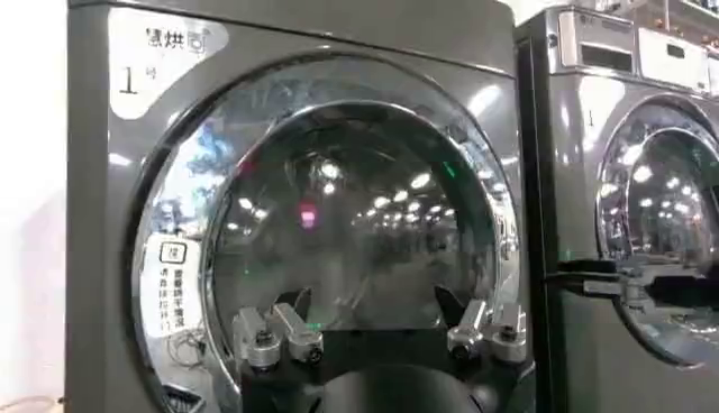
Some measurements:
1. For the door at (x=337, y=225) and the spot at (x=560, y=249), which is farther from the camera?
spot at (x=560, y=249)
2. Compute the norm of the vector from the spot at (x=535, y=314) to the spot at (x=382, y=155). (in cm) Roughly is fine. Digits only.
46
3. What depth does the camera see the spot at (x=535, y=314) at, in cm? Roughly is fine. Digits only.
73
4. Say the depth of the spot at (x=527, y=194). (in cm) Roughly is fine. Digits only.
71
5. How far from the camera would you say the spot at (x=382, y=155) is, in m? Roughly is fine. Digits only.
0.55
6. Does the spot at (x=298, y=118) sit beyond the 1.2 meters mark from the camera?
No
